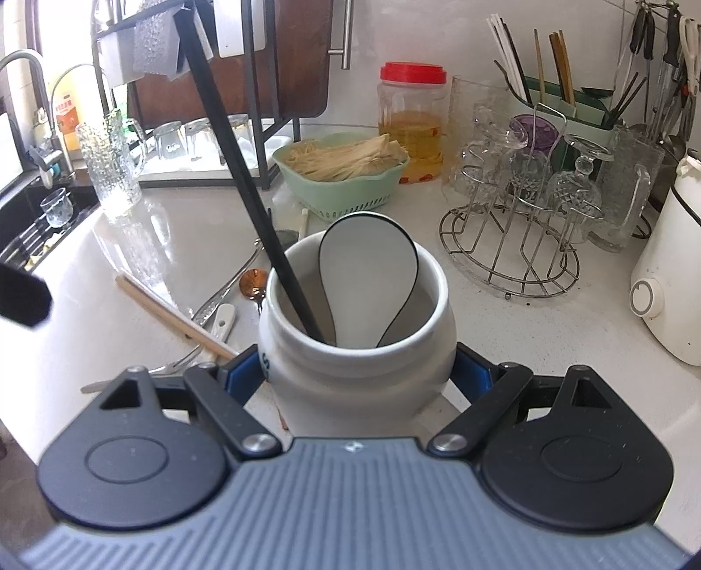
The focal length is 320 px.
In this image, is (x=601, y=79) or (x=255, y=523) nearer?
(x=255, y=523)

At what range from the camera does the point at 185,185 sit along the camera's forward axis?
44.5cm

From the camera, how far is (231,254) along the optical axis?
1.064ft

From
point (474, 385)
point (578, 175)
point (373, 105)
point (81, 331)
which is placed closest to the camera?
point (474, 385)

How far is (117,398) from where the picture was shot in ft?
0.210

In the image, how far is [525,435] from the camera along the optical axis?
5.2cm

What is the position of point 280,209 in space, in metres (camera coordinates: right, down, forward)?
(-0.092, -0.074, 0.389)

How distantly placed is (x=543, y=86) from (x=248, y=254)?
440mm

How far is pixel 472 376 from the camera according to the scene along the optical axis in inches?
3.84

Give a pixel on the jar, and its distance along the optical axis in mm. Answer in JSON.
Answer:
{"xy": [357, 355], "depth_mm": 84}

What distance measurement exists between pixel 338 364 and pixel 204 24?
0.447 metres

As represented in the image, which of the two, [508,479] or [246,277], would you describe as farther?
[246,277]

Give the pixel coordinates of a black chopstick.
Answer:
[246,188]

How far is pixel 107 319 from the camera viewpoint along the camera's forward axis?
0.830 feet

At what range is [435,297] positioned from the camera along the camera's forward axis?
107mm

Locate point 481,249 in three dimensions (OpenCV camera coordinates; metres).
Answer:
(0.135, -0.021, 0.328)

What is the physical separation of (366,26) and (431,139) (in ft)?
0.679

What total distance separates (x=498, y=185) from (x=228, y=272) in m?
0.298

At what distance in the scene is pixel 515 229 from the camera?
13.91 inches

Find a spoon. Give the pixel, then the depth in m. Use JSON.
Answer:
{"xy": [368, 272], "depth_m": 0.120}
